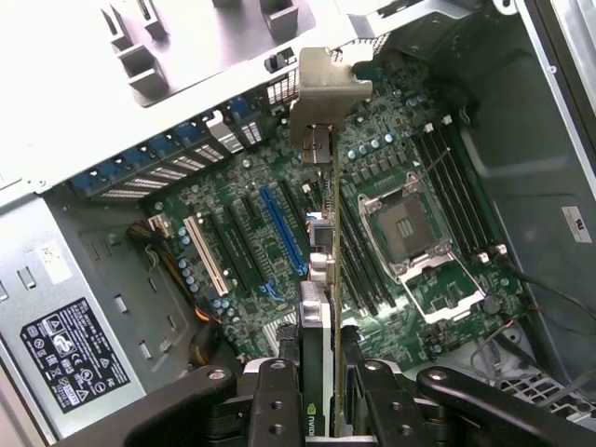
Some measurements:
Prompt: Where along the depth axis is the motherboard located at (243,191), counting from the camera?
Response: Depth: 14.9in.

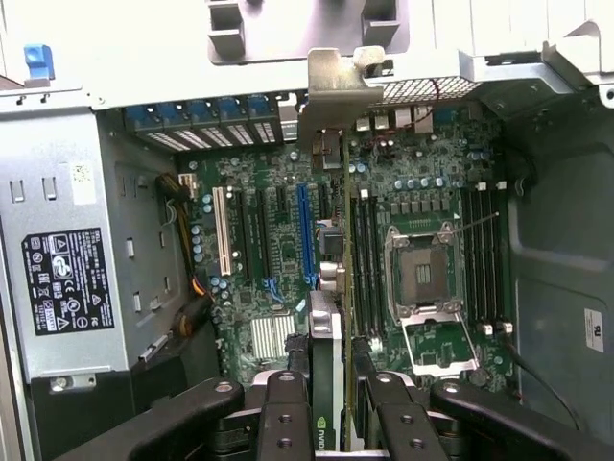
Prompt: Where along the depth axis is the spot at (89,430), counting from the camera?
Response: Depth: 9.4in.

